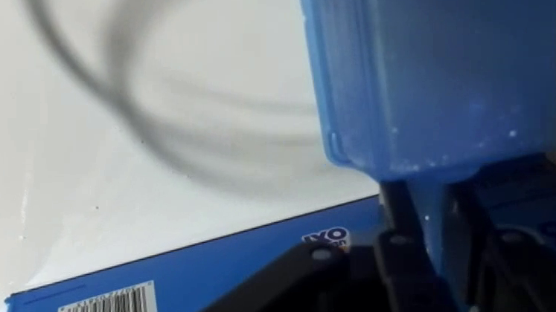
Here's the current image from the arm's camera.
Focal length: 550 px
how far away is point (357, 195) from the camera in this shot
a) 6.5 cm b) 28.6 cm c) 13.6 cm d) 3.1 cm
b
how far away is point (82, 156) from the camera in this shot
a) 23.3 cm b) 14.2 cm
a
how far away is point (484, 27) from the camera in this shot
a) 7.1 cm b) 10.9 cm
b
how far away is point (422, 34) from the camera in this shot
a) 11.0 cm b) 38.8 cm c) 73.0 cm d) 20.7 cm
a
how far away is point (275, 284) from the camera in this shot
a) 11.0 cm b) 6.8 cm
a
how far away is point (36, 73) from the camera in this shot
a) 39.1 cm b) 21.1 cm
b
